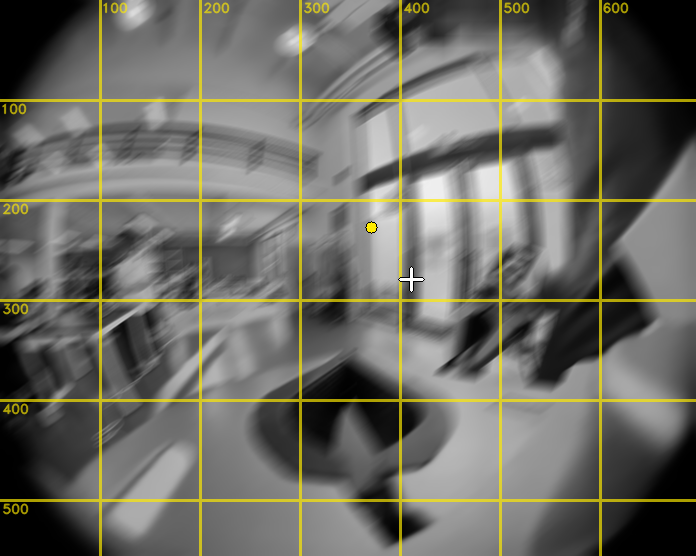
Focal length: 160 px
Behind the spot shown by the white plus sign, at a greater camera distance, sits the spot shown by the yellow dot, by 0.54 meters.
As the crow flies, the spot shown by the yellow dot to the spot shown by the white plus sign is 1.24 meters.
